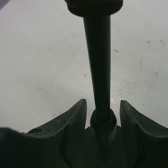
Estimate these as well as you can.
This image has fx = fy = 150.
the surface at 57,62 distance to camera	17.4 inches.
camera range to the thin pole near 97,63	3.7 inches.
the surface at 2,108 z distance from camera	17.4 inches.
